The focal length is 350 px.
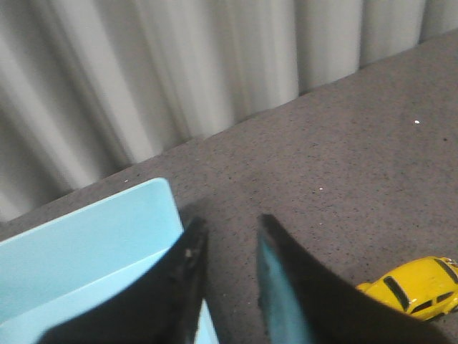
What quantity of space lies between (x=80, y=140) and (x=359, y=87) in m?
0.451

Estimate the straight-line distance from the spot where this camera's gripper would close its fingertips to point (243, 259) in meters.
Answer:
0.290

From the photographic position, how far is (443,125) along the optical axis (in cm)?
49.6

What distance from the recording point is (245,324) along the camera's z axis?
0.342 metres

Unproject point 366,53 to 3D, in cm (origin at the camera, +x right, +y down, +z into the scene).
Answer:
(25.3, -19.1, 65.8)

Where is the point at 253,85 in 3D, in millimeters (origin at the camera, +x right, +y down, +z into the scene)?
(38, -117, 575)

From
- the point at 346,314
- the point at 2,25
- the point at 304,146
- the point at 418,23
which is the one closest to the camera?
the point at 346,314

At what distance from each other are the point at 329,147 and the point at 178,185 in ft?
0.727

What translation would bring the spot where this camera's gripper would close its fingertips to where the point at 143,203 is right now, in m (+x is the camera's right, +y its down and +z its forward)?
(-0.091, 0.015, 0.260)

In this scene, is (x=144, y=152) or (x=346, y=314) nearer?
(x=346, y=314)

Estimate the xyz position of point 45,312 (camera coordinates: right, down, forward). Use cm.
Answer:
(-3.1, 2.6, 6.0)

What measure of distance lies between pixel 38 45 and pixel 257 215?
0.329 m

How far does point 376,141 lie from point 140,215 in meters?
0.333

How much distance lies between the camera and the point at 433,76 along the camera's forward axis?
586 millimetres

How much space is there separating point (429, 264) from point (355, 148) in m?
0.212

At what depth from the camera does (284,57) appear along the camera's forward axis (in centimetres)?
52.9

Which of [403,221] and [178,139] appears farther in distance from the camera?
[178,139]

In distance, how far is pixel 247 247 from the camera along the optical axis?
0.405 meters

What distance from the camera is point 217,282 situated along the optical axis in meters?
0.380

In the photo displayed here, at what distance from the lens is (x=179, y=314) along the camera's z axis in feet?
0.251

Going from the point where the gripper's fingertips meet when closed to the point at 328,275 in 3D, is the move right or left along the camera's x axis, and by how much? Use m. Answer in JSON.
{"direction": "right", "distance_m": 0.023}

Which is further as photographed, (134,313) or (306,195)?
(306,195)

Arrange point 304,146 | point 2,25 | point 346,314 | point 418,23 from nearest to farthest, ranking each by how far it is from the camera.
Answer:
point 346,314, point 2,25, point 304,146, point 418,23

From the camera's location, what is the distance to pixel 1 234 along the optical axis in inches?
19.18

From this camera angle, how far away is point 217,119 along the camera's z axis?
1.781ft

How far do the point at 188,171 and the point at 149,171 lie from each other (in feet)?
0.207

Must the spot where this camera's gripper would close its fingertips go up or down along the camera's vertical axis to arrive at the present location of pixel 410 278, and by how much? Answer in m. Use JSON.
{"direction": "down", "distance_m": 0.069}
